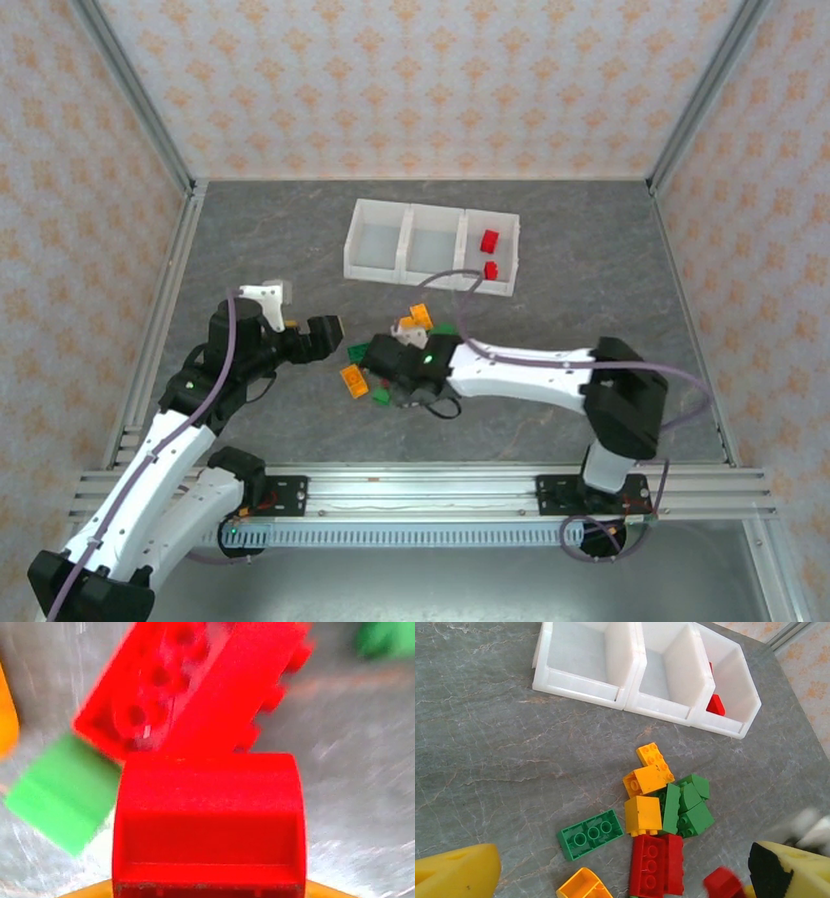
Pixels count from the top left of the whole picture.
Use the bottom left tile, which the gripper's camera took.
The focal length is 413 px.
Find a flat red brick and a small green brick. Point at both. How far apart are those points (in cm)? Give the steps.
Flat red brick: pixel (158, 684), depth ~ 14.2 cm
Small green brick: pixel (62, 795), depth ~ 14.1 cm
Difference across the image ~ 5.0 cm
Depth difference = 14.2 - 14.1 = 0.1 cm
Distance = sqrt(difference across the image**2 + depth difference**2) = sqrt(5.0**2 + 0.1**2) = 5.0 cm
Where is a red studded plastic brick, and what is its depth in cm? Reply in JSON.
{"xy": [208, 852], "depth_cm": 6.6}
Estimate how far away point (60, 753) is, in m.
0.14
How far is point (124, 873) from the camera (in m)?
0.07
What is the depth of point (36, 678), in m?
0.17
